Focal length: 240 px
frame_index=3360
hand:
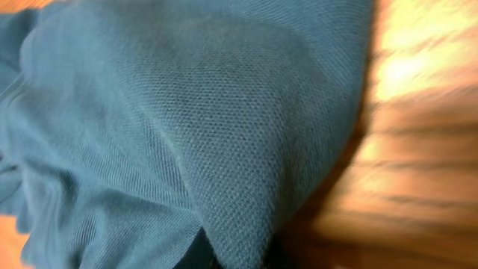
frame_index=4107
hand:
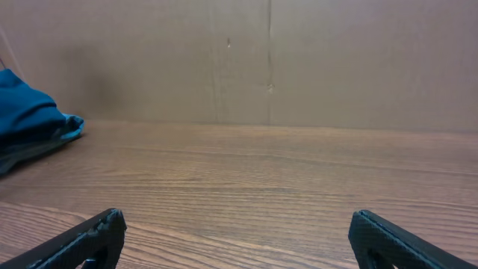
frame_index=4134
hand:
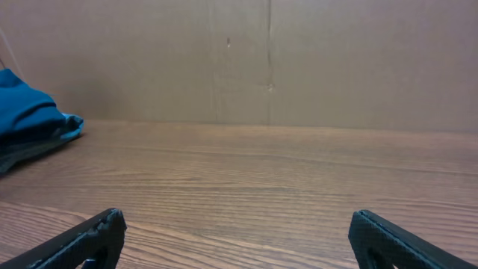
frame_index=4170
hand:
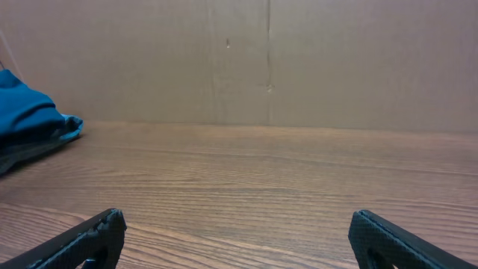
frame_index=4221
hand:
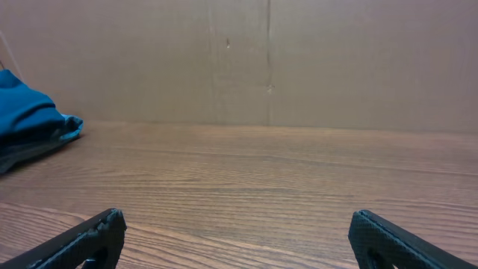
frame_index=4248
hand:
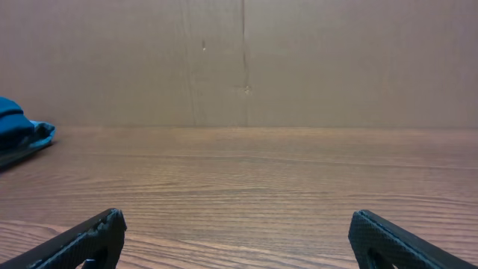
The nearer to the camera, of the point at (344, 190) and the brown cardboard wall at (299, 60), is the point at (344, 190).
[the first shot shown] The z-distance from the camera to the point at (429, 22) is 75 millimetres.
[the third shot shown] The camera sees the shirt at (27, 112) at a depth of 516 millimetres.
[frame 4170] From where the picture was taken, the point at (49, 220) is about 376 millimetres away.
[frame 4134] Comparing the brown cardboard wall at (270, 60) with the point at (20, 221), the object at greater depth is the brown cardboard wall at (270, 60).
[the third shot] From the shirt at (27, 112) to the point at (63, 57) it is 295 millimetres.
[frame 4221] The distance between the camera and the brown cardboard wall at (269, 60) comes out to 582 millimetres.
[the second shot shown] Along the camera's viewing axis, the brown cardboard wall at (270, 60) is 583 millimetres out.
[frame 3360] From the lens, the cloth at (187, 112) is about 80 millimetres away.
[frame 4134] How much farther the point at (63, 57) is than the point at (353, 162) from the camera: 275 millimetres.
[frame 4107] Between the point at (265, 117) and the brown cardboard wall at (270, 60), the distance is 146 millimetres.
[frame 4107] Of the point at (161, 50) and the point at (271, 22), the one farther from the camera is the point at (161, 50).
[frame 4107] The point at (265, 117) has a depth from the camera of 642 millimetres.
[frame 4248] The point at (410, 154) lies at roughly 467 millimetres from the camera.
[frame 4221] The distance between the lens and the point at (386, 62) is 522 millimetres.
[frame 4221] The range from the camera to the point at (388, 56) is 516 millimetres.
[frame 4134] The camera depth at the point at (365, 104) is 565 millimetres.
